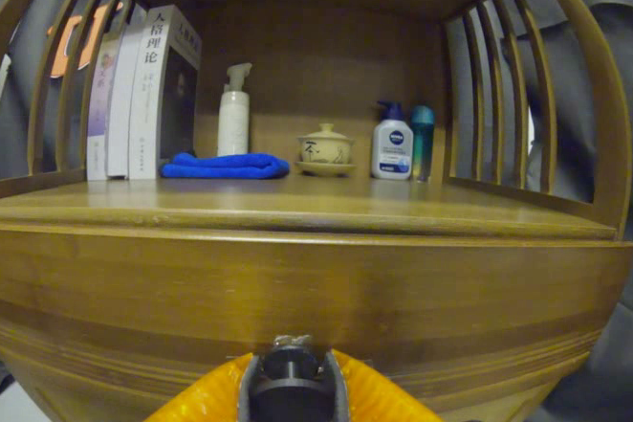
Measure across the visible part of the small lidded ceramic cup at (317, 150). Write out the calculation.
Real size ≈ 7.2 cm
Endpoints: (299, 150), (352, 150)
Size in the image = 352 - 299 = 53 px
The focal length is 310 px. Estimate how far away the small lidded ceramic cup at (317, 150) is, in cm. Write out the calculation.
Depth = focal length · real size / size in the image = 310 · 7.2 / 53 = 42.1 cm
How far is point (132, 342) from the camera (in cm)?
14.8
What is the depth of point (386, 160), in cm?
43.9
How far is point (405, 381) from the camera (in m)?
0.156
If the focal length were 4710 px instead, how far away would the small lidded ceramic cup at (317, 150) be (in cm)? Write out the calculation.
Depth = focal length · real size / size in the image = 4710 · 7.2 / 53 = 639.8 cm
